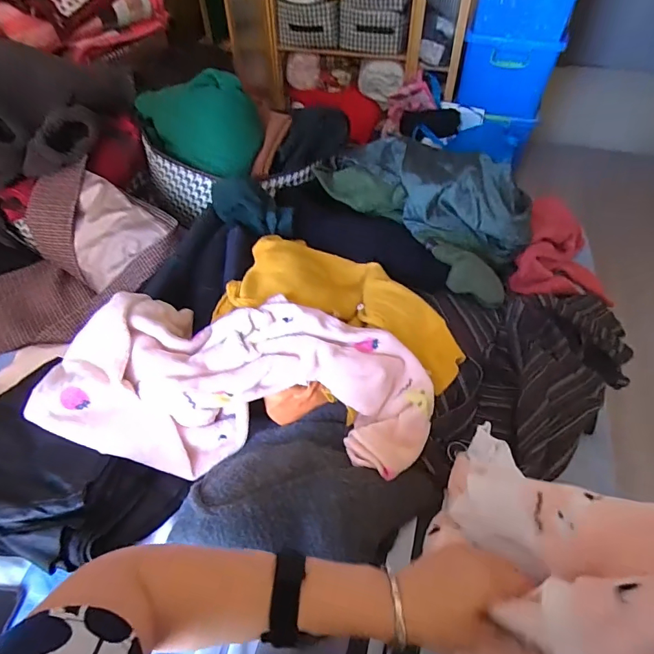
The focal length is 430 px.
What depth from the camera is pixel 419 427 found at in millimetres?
585

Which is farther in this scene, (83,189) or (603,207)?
(603,207)

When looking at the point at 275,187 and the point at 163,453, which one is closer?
the point at 163,453

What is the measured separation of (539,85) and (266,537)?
1944mm

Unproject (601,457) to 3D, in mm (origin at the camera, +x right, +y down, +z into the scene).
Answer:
(433, 207, 675)

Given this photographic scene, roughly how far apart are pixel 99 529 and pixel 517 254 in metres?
0.771

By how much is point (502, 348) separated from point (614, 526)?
0.397 m

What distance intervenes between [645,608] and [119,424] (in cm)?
54.7

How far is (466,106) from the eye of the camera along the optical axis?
73.32 inches

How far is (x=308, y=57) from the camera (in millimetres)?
2043

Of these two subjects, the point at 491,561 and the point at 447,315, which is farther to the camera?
the point at 447,315

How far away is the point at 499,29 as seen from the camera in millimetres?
1690

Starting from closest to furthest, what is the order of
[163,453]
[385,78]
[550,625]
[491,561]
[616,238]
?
[550,625] < [491,561] < [163,453] < [616,238] < [385,78]

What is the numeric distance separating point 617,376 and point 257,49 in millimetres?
1922

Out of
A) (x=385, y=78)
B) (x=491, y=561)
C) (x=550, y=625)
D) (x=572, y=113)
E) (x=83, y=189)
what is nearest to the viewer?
(x=550, y=625)

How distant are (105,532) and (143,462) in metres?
0.092

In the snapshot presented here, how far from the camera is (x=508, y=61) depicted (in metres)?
1.741

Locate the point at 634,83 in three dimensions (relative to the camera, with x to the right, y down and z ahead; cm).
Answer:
(154.3, -121.6, 225.4)

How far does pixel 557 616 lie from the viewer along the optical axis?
0.915 feet

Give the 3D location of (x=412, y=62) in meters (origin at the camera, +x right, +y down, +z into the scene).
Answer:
(0.354, -1.093, 1.864)

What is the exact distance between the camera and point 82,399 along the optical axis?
0.569 metres

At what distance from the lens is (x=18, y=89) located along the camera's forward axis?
941mm

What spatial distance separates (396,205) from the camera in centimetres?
85.4
